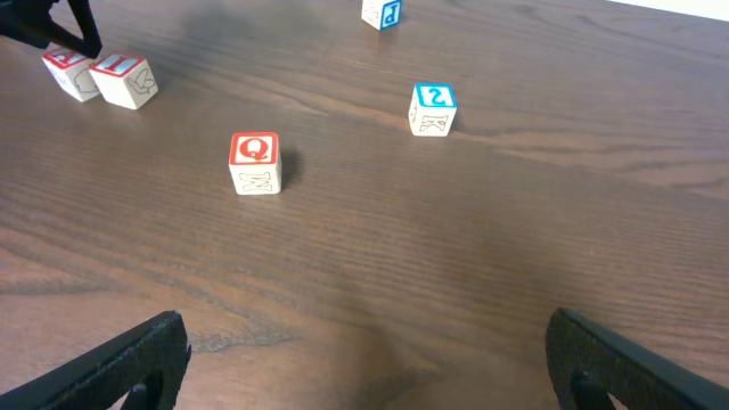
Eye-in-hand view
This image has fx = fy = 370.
Tell me the distance from the camera to the cube @ (122, 75). 28cm
Give your best guess for how wide the cube @ (122, 75) is. 4cm
